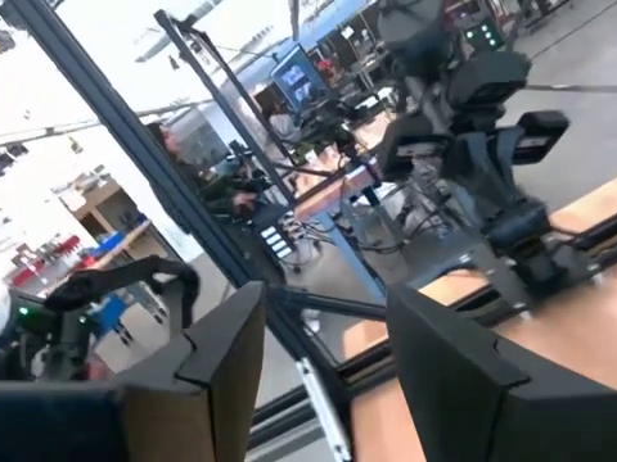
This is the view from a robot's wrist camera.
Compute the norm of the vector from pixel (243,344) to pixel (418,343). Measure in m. 0.04 m
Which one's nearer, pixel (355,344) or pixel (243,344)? Pixel (243,344)
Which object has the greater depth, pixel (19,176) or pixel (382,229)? Pixel (19,176)
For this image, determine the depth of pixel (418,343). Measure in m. 0.09 m
